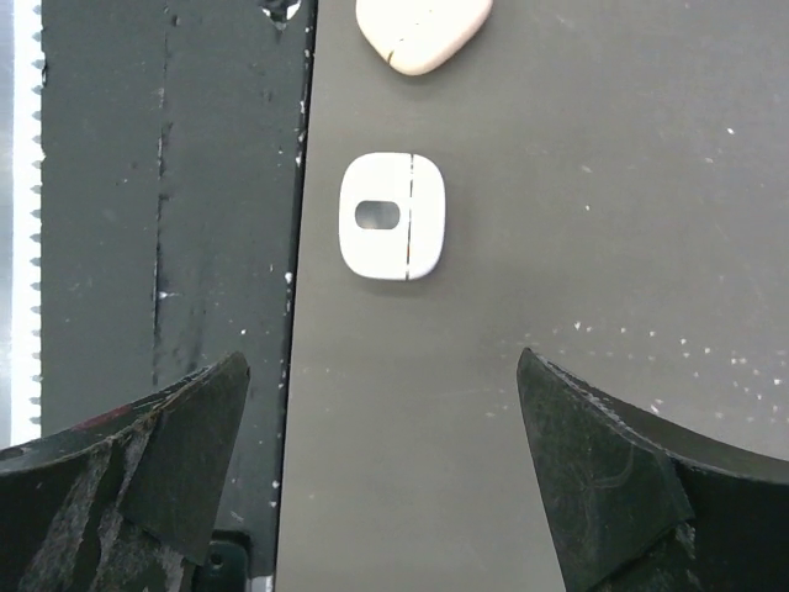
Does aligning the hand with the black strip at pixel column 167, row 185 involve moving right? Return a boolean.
False

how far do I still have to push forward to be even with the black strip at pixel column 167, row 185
Close to 9.9 cm.

